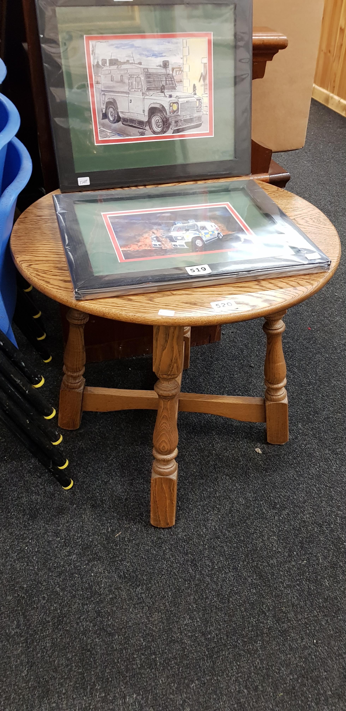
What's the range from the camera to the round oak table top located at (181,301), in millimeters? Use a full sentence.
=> The round oak table top located at (181,301) appears at a camera distance of 1319 millimeters.
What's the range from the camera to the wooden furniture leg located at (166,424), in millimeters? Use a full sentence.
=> The wooden furniture leg located at (166,424) appears at a camera distance of 1540 millimeters.
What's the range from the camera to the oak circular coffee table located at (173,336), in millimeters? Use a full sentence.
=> The oak circular coffee table located at (173,336) appears at a camera distance of 1407 millimeters.
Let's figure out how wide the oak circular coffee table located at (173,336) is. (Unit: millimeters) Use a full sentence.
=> The oak circular coffee table located at (173,336) is roughly 673 millimeters across.
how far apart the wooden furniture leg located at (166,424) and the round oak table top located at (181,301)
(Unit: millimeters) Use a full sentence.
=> The distance of the wooden furniture leg located at (166,424) from the round oak table top located at (181,301) is about 315 millimeters.
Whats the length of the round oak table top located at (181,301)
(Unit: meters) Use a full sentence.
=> The estimate for the length of the round oak table top located at (181,301) is 0.529 meters.
